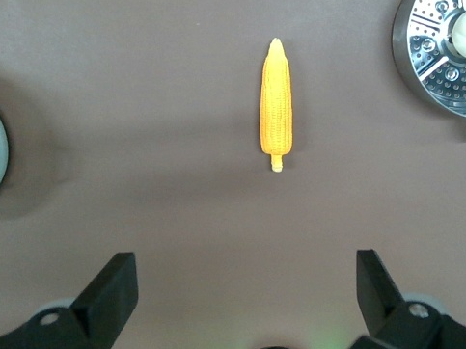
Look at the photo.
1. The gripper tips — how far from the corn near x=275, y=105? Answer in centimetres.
My estimate: 41.0 cm.
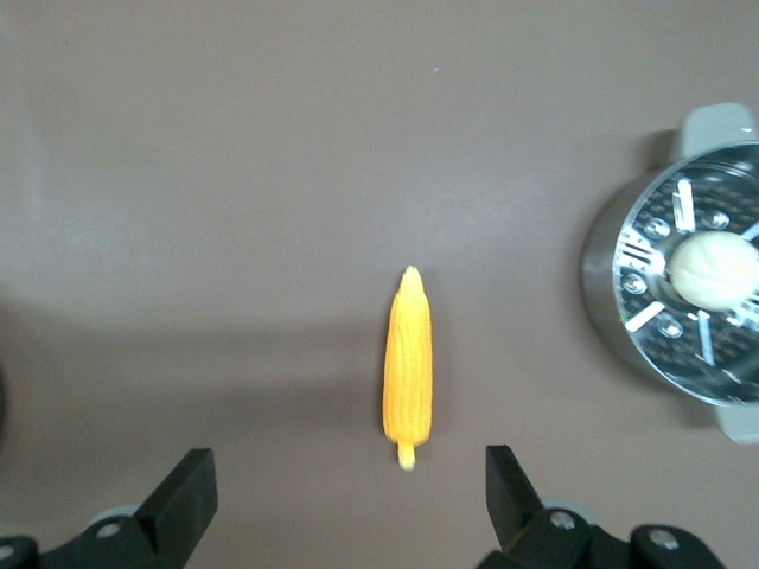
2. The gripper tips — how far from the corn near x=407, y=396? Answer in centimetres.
My estimate: 29.9 cm.
